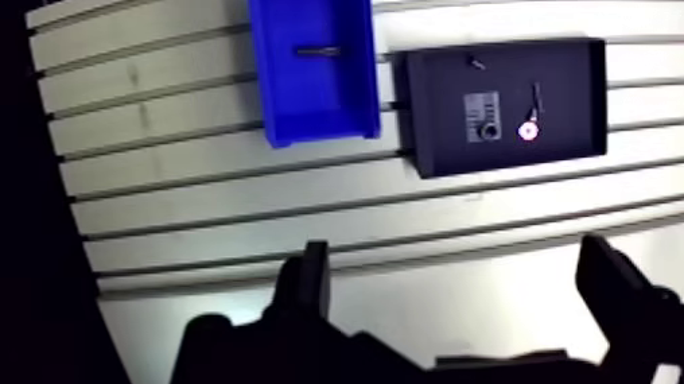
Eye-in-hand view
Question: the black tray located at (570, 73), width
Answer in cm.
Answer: 13.1 centimeters wide.

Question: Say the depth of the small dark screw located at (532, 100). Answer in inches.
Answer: The small dark screw located at (532, 100) sits about 20.3 inches away.

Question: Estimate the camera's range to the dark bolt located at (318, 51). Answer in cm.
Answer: The dark bolt located at (318, 51) sits about 48.4 centimeters away.

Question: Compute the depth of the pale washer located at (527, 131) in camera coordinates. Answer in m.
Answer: The pale washer located at (527, 131) sits about 0.523 meters away.

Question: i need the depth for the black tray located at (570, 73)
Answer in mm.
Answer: About 508 millimeters.

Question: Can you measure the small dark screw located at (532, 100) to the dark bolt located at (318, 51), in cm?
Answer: I'd say 22.5 centimeters.

